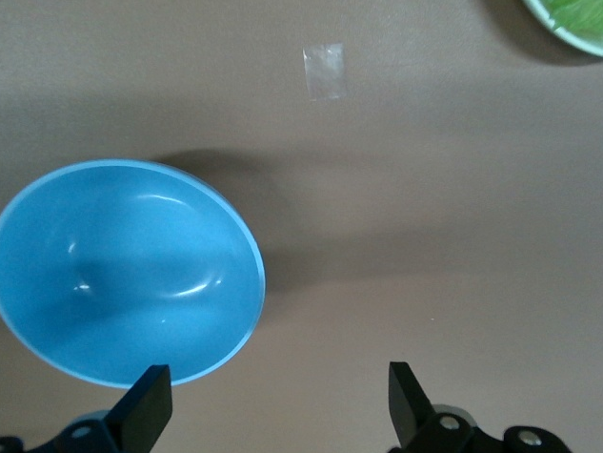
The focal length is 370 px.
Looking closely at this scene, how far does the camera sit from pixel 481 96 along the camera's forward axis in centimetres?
23.5

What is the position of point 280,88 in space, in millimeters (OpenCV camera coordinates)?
(-13, -82, 220)

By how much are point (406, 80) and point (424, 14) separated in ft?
0.120

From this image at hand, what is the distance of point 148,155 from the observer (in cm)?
22.7

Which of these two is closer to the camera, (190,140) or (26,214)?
(26,214)

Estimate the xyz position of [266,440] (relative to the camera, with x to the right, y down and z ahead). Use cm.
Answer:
(-3.1, 19.0, 32.4)

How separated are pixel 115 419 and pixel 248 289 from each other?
11.6cm

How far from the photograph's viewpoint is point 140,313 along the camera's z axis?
0.250 m

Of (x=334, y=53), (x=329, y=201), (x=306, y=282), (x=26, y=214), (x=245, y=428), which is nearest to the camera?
(x=26, y=214)

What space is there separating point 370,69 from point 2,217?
0.695 feet

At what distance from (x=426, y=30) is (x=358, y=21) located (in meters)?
0.041

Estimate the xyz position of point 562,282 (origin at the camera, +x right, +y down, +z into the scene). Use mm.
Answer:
(213, 46, 297)

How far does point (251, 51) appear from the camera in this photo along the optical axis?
0.212 metres

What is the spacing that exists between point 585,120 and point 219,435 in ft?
1.220

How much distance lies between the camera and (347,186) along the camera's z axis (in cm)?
24.7

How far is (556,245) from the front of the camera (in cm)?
28.3

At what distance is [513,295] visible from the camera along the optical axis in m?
0.296

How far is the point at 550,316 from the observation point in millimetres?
308

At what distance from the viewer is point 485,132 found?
0.244m

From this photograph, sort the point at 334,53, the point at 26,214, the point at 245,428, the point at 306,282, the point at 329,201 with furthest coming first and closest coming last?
the point at 245,428 → the point at 306,282 → the point at 329,201 → the point at 334,53 → the point at 26,214

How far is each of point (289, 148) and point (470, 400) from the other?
283 millimetres

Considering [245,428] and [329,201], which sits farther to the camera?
[245,428]

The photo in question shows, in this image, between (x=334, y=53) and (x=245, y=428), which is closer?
(x=334, y=53)
